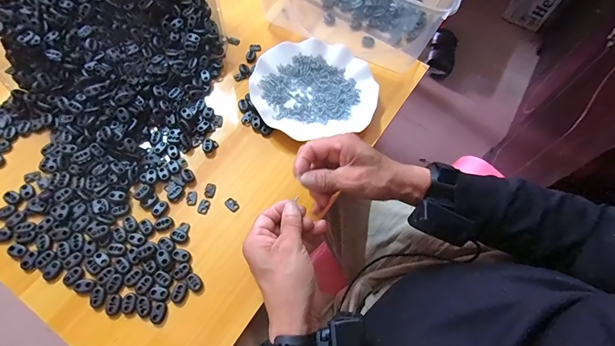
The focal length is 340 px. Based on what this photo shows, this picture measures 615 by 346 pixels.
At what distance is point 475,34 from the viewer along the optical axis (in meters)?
1.642

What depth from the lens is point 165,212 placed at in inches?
16.37

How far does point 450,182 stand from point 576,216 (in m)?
0.131

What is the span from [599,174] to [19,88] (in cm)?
77.0

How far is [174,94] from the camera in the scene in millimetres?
481

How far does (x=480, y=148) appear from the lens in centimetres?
123.4

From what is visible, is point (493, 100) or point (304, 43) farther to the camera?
point (493, 100)

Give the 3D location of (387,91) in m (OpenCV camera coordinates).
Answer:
(0.127, -0.129, 0.538)

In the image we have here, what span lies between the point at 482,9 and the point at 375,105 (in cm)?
140.3

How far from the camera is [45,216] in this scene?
40.2cm

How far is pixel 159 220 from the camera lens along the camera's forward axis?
1.344 feet

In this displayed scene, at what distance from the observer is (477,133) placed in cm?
124.4

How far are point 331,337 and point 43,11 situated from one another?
1.811 feet

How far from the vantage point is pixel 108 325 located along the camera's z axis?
1.171 feet

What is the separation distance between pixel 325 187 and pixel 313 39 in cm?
28.4

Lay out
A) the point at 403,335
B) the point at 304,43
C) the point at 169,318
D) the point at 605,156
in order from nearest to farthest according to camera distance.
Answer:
1. the point at 403,335
2. the point at 169,318
3. the point at 605,156
4. the point at 304,43

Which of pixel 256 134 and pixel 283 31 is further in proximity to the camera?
pixel 283 31

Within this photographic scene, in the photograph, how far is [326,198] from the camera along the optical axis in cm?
37.8

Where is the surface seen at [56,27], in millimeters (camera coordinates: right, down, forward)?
(-342, -199, 464)

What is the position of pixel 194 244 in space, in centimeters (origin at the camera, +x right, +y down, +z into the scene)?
(-13.4, 8.4, 40.2)

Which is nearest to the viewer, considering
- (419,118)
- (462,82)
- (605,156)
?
(605,156)

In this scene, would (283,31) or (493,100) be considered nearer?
(283,31)

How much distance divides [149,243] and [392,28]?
518mm
